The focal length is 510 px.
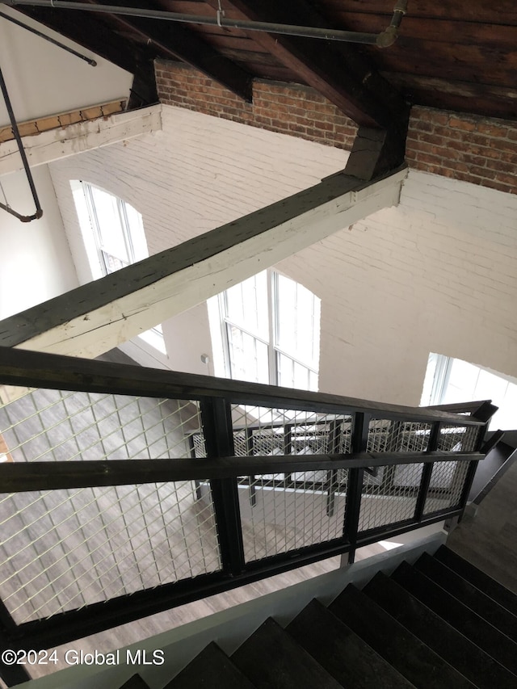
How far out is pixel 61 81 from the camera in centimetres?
473

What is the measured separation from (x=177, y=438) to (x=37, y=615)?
5.29m

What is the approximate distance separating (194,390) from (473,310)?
304 centimetres

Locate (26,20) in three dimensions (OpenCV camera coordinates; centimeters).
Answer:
(-198, -276, 434)

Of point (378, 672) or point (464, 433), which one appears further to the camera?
point (464, 433)

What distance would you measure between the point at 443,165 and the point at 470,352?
142cm

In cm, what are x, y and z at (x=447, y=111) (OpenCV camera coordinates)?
(120, -148, 323)

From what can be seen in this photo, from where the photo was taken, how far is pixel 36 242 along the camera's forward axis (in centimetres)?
804

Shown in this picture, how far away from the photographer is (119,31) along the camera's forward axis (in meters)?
4.71

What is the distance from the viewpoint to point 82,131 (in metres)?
5.02

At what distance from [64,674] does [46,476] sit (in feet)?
2.60

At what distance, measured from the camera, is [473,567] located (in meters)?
3.14

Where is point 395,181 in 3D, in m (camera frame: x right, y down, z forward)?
(0.97, -1.15, 3.60)

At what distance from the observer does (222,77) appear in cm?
418

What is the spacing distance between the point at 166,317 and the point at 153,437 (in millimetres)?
4184

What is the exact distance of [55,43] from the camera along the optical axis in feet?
14.2

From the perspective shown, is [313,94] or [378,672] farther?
[313,94]

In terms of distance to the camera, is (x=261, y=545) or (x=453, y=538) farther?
(x=261, y=545)

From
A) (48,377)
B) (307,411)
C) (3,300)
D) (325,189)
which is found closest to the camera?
(48,377)

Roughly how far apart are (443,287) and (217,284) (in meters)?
1.98

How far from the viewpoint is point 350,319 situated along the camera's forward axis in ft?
15.5

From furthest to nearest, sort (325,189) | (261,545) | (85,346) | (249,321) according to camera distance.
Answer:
(249,321) > (261,545) > (325,189) > (85,346)

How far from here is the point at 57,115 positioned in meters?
4.80
